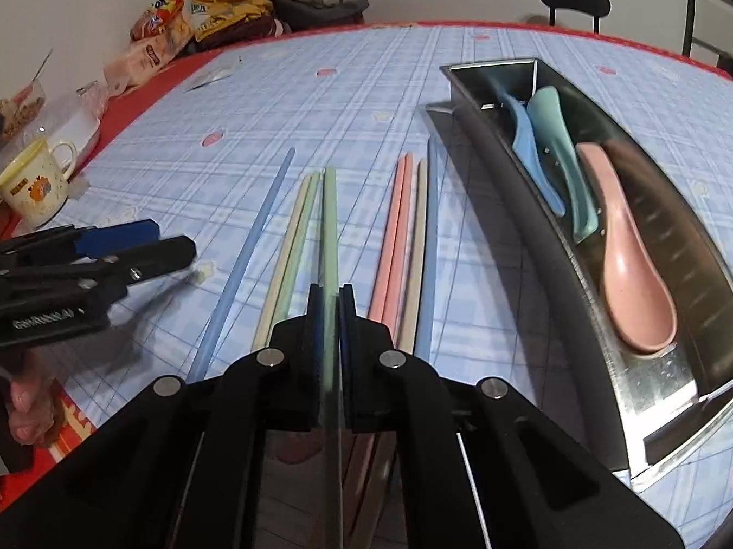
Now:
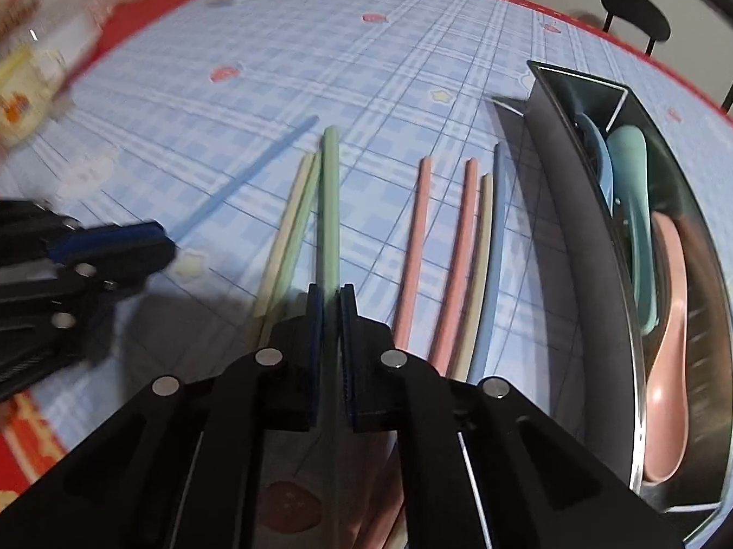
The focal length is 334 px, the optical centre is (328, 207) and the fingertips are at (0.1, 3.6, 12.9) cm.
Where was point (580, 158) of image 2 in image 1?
[490, 128]
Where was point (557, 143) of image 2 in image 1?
[474, 123]
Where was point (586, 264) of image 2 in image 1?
[515, 203]
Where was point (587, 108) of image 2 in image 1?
[510, 88]
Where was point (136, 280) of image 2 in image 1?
[158, 273]
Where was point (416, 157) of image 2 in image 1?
[365, 163]
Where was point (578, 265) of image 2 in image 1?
[510, 205]
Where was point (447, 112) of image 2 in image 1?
[387, 126]
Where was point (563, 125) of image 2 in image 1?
[472, 108]
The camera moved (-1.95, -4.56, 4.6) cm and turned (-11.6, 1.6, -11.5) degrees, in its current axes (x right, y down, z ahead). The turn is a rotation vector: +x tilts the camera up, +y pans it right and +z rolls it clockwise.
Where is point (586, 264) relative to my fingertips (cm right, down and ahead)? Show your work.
In image 1: (515, 203)
Lens distortion: too large to triangulate
Depth ≈ 11.7 cm
Right of the camera ≈ 11.7 cm
Down from the camera ≈ 2.6 cm
From the fingertips = (right, down, depth) - fingertips = (11.7, 2.6, 11.7) - (0.1, 3.6, 12.9) = (11.6, -1.0, -1.2) cm
Would closing now pinch that exact spot? no
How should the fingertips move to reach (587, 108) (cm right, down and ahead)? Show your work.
In image 1: (510, 88)
Lens distortion: too large to triangulate
Depth ≈ 17.8 cm
Right of the camera ≈ 18.6 cm
Down from the camera ≈ -7.1 cm
From the fingertips = (right, down, depth) - fingertips = (18.6, -7.1, 17.8) - (0.1, 3.6, 12.9) = (18.5, -10.7, 4.9) cm
Would closing now pinch that exact spot? no
